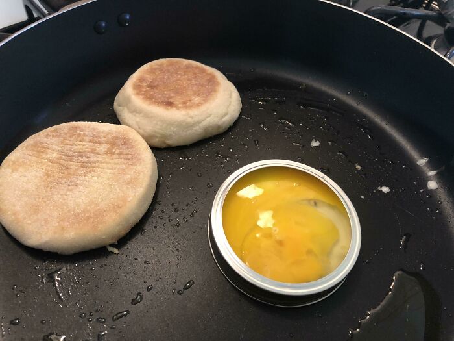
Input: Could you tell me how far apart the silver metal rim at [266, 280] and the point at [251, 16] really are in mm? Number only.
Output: 213
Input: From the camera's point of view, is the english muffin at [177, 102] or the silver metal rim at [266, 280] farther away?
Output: english muffin
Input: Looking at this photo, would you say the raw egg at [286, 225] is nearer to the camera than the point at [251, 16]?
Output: yes
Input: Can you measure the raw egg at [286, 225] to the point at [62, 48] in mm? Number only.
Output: 200
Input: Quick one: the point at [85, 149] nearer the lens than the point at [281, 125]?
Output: yes
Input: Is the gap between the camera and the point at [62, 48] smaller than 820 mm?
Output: yes
